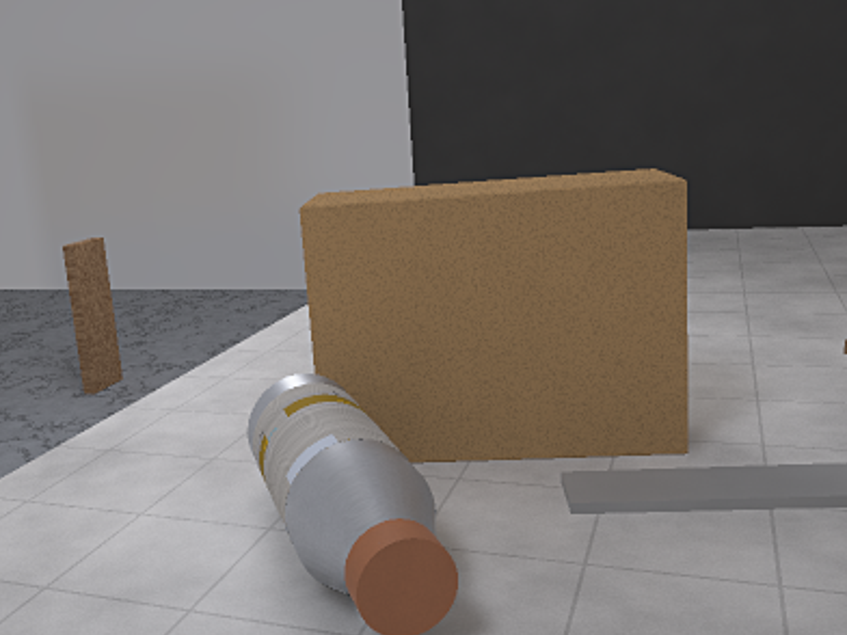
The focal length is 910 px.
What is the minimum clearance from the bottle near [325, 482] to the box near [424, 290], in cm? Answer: 0.7
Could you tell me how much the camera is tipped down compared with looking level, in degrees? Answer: 14
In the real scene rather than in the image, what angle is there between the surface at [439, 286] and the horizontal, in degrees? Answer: 90
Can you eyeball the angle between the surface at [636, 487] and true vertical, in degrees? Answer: 90
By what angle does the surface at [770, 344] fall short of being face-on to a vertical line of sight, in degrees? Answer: 0
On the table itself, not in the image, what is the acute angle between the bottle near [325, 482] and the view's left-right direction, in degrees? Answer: 71
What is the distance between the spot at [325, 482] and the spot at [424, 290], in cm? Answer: 12.3
